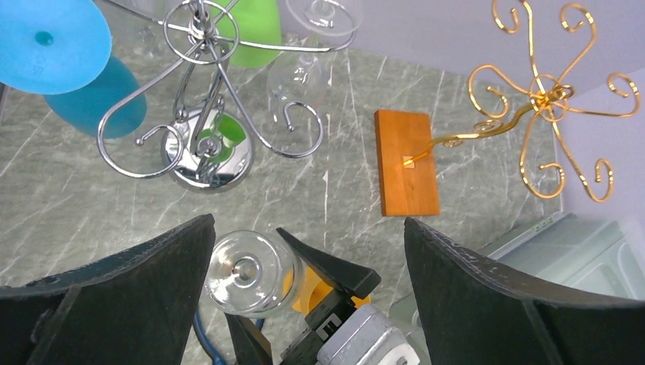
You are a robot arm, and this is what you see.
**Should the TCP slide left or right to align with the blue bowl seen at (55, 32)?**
left

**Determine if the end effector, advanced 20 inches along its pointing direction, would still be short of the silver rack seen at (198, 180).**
nope

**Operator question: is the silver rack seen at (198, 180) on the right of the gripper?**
nope

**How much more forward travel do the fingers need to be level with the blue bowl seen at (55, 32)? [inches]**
approx. 5.0 inches

